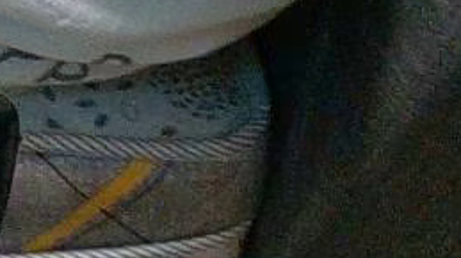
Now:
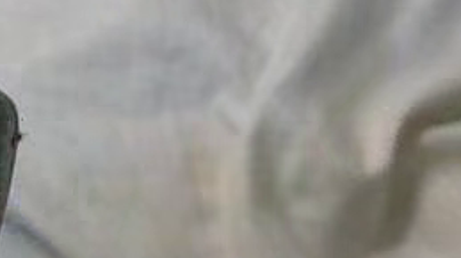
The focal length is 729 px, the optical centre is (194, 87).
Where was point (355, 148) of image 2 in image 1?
out of view
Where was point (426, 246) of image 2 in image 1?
out of view
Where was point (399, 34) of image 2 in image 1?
out of view
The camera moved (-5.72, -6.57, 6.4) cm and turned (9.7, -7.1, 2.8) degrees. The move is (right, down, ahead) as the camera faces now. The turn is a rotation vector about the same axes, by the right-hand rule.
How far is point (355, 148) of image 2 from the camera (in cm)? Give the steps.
Same point in image 1: out of view, so can't triangulate
Depth ≈ 18.7 cm
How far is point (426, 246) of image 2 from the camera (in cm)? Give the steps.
Same point in image 1: out of view, so can't triangulate
Depth ≈ 18.2 cm
